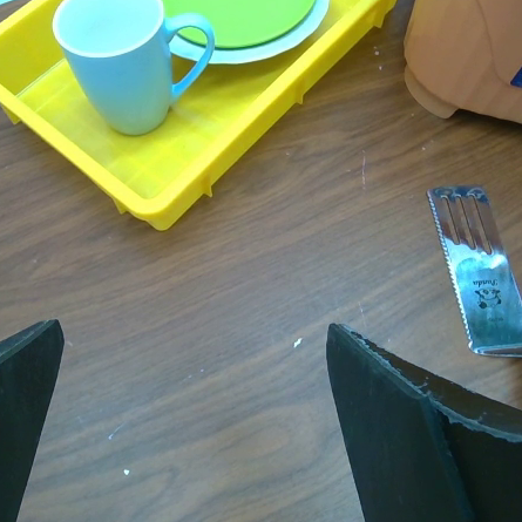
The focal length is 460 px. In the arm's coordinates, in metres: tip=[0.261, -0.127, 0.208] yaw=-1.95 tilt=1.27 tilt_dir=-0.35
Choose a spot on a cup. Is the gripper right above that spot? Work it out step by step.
Cup: pixel (114, 32)
Spot straight below the gripper: (226, 406)
Offset right in the picture ~ -0.079 m
Offset up in the picture ~ 0.270 m
Picture right, in the arm's axes = (cos(yaw), sin(yaw)) = (cos(-1.95), sin(-1.95)) = (-0.370, -0.929)
Picture up, in the arm's axes = (-sin(yaw), cos(yaw)) = (0.929, -0.370)
Move = offset right * picture right + offset up * picture up = -0.079 * (-0.370, -0.929) + 0.270 * (0.929, -0.370) = (0.280, -0.027) m
Target = tip + move = (0.261, -0.127) + (0.280, -0.027) = (0.541, -0.154) m
Length of the move = sqrt(0.280**2 + (-0.027)**2) = 0.281 m
Lined up (within 0.02 m)? 0.281 >= 0.02, so no
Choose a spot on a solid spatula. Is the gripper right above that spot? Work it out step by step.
Solid spatula: pixel (495, 319)
Spot straight below the gripper: (226, 406)
Offset right in the picture ~ 0.201 m
Offset up in the picture ~ 0.057 m
Picture right, in the arm's axes = (cos(yaw), sin(yaw)) = (cos(-1.95), sin(-1.95)) = (-0.370, -0.929)
Picture up, in the arm's axes = (-sin(yaw), cos(yaw)) = (0.929, -0.370)
Move = offset right * picture right + offset up * picture up = 0.201 * (-0.370, -0.929) + 0.057 * (0.929, -0.370) = (-0.021, -0.208) m
Target = tip + move = (0.261, -0.127) + (-0.021, -0.208) = (0.240, -0.335) m
Length of the move = sqrt((-0.021)**2 + (-0.208)**2) = 0.209 m
Lined up (within 0.02 m)? 0.209 >= 0.02, so no
